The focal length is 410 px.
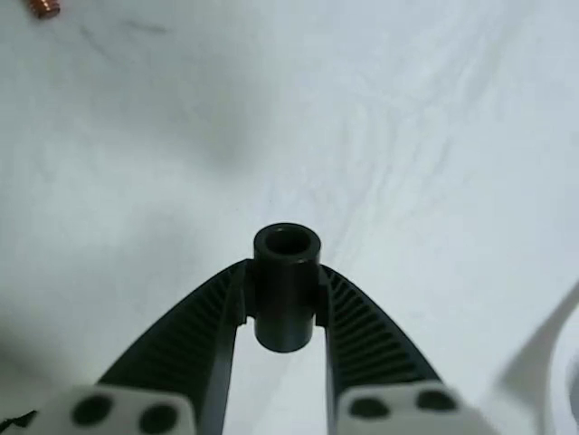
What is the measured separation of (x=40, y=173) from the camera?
16.5cm

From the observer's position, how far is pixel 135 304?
0.185 m

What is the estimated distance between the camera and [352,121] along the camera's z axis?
6.60 inches

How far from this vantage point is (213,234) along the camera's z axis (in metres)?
0.178

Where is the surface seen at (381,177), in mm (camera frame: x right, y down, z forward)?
(36, -18, 175)

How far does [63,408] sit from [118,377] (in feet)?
0.045

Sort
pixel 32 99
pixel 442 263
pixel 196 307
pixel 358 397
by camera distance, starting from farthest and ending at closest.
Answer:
1. pixel 442 263
2. pixel 32 99
3. pixel 196 307
4. pixel 358 397

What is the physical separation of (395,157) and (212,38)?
8.7cm

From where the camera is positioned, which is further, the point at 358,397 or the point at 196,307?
the point at 196,307

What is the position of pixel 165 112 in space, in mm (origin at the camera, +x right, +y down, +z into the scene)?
(-53, -42, 162)

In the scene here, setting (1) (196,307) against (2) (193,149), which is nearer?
(1) (196,307)

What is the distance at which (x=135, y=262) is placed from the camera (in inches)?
7.06

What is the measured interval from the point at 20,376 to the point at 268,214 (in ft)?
0.462

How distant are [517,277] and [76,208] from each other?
0.659 ft

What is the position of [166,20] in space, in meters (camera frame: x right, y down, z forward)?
(-0.049, -0.073, 0.152)

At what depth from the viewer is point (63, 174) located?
16.6 centimetres

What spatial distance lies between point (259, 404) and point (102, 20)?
0.600 feet

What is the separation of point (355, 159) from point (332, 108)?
24 mm

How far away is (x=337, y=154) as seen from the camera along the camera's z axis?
171 mm

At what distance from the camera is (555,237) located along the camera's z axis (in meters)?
0.190

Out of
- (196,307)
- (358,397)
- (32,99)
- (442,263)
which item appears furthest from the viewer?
(442,263)

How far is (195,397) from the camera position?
0.077 m
